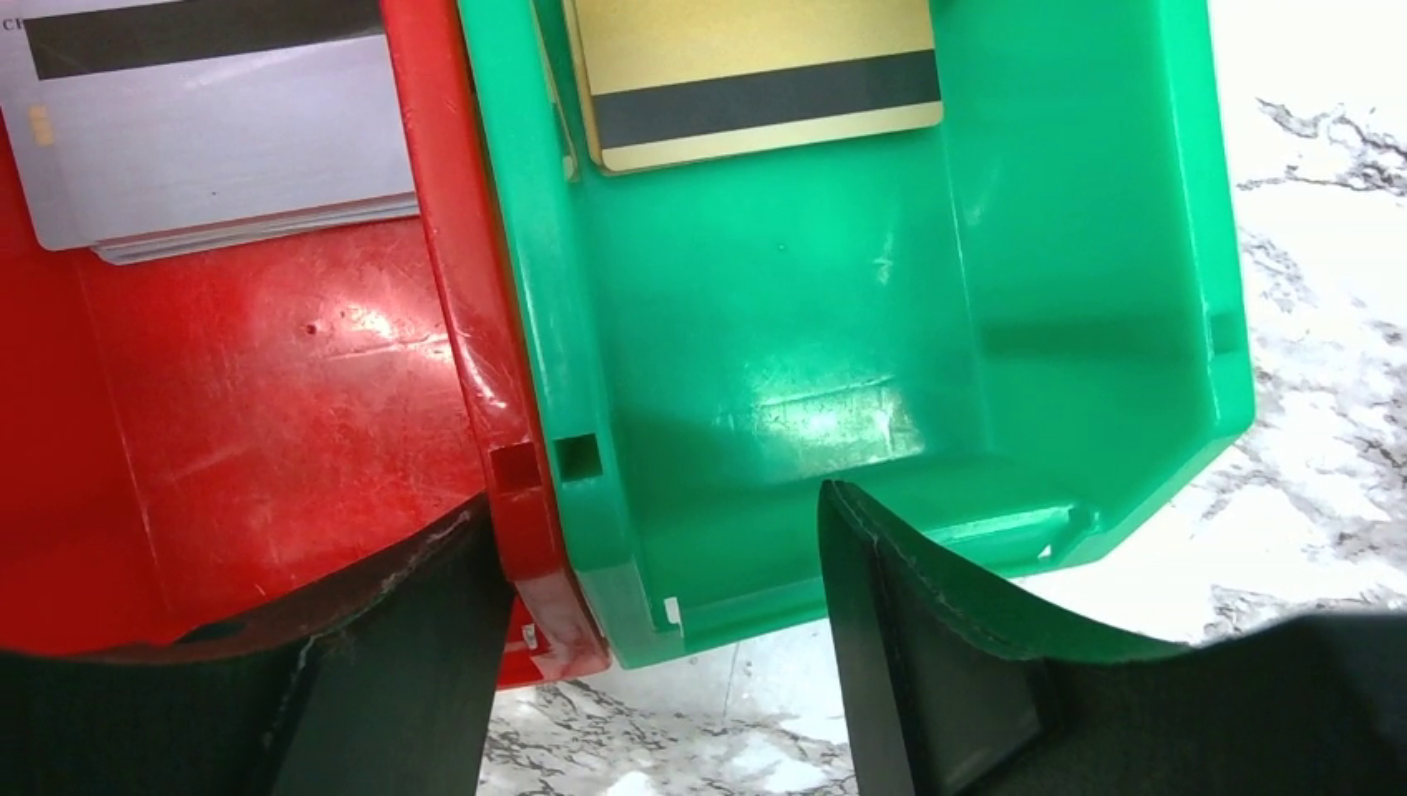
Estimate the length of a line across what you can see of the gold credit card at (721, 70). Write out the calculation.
Actual span ~ 8.7 cm
Endpoints: (579, 87), (932, 46)
Span in the image = sqrt((932 - 579)**2 + (87 - 46)**2) = 355 px
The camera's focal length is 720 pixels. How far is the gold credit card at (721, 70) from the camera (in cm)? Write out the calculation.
Distance from the camera = focal length * actual span / span in the image = 720 * 8.7 / 355 = 17.6 cm
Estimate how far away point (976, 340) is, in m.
0.192
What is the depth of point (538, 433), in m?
0.110
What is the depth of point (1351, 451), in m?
0.215
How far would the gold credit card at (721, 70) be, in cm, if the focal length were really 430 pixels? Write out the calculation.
Distance from the camera = focal length * actual span / span in the image = 430 * 8.7 / 355 = 10.5 cm
